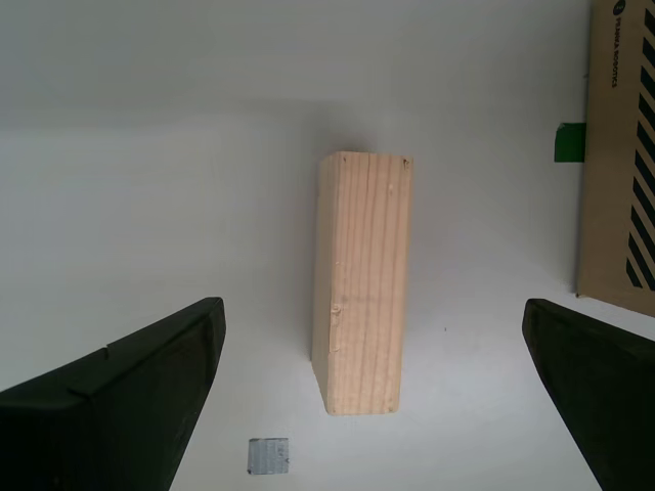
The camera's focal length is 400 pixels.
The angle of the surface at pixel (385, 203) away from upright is 89 deg.
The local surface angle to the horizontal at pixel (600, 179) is 90 deg.
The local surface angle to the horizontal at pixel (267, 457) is 1 deg.
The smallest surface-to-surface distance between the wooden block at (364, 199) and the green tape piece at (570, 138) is 128 millimetres.
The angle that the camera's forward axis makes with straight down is 10 deg.
